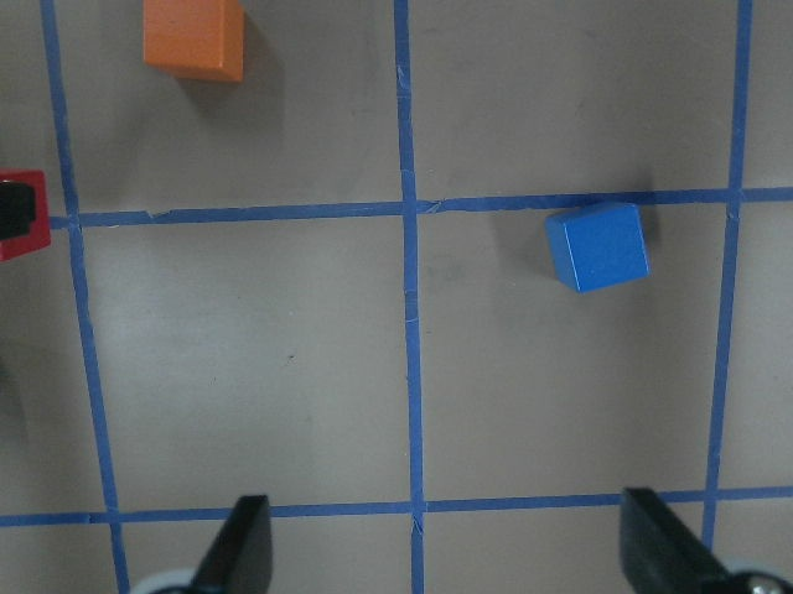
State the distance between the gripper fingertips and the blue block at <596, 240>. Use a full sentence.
The gap between the jaw tips and the blue block at <596, 240> is about 0.263 m.

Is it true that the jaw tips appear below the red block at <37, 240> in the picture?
Yes.

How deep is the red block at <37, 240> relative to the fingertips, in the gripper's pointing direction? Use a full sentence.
Projected onto the approach axis, the distance from the fingertips to the red block at <37, 240> comes to 0.210 m.

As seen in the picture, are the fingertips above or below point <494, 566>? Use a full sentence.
In the picture, the fingertips are above point <494, 566>.

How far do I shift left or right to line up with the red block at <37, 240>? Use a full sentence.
Taken left-right from the claw, the red block at <37, 240> is located 0.240 m to the left.

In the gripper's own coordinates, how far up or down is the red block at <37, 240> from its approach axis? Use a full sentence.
In the tool frame, the up-or-down offset from the tool line to the red block at <37, 240> is 0.070 m up.

